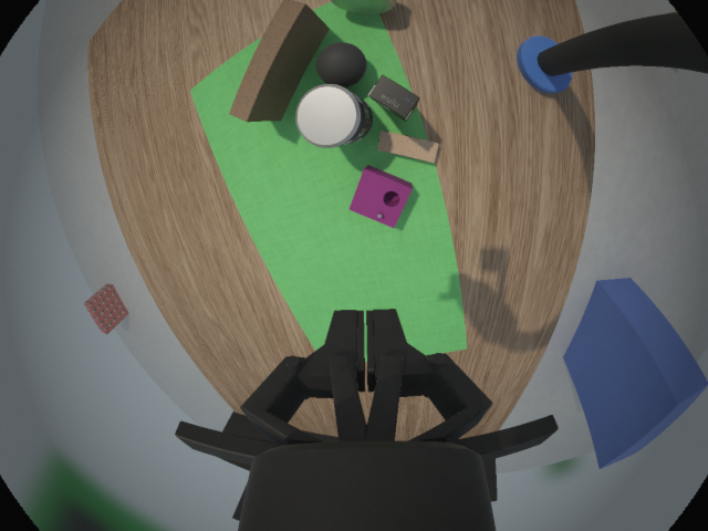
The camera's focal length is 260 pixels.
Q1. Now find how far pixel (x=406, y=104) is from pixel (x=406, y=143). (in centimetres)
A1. around 10.6 cm

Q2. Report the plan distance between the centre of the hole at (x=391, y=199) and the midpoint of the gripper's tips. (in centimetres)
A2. around 2.4 cm

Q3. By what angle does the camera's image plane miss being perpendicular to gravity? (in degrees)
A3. around 33°

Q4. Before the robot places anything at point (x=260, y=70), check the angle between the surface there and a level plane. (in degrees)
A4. around 1°

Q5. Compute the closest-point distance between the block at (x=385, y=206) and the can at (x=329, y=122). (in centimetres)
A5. around 3.9 cm

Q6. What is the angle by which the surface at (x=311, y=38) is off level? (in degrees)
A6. around 90°

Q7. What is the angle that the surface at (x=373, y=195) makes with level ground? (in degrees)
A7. around 0°

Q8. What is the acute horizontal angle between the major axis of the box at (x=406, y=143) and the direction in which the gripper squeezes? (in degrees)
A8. around 11°

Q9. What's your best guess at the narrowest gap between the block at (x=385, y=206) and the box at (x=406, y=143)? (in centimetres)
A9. around 2.8 cm

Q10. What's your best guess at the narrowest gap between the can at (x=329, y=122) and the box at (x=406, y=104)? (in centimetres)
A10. around 1.3 cm

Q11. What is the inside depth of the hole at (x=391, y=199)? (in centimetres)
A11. around 3.1 cm

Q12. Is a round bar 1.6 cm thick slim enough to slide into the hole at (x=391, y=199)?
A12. yes

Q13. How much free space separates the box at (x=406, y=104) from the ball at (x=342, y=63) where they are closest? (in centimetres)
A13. around 3.6 cm

